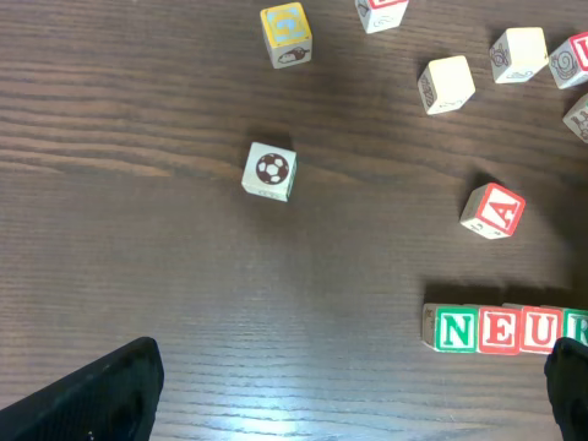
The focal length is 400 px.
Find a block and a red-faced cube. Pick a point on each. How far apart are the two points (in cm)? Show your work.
Block: pixel (283, 18), depth: about 27.7 cm
Red-faced cube: pixel (493, 210), depth: about 27.9 cm
Offset across the image: about 19.9 cm
Depth offset = 27.9 - 27.7 = 0.2 cm
Distance = sqrt(offset across the image^2 + depth offset^2) = sqrt(19.9^2 + 0.2^2) = 19.9 cm
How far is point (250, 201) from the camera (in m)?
0.290
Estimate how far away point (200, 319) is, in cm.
27.6
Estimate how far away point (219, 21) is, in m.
0.305
